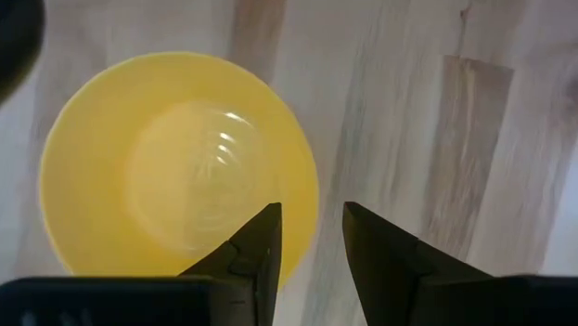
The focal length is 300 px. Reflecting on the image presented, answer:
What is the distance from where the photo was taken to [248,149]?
158 millimetres

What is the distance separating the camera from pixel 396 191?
0.170 meters

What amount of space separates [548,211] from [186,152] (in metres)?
0.204

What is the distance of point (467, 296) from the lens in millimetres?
45

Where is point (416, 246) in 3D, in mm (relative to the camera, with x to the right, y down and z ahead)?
(30, 20, 71)

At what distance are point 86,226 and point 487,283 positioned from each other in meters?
0.158

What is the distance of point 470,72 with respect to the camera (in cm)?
16.4

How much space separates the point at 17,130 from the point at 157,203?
3.79 inches

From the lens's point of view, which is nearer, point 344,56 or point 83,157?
point 83,157

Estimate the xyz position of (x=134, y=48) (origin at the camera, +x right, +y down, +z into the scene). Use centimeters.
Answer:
(-8.7, -6.4, 16.8)

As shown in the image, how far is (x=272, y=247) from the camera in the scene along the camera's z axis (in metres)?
0.077

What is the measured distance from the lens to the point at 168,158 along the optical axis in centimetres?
16.1

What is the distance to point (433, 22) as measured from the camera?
6.42 inches

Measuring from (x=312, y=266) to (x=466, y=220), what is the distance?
9.1cm

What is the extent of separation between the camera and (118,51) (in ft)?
0.552

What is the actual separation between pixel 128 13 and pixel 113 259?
0.132 meters

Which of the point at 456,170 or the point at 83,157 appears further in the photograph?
the point at 456,170

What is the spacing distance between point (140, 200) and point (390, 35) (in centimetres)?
16.2

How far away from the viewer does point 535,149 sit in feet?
0.544

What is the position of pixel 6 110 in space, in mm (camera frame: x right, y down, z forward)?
(-163, -31, 172)

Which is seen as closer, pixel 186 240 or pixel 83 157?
pixel 83 157
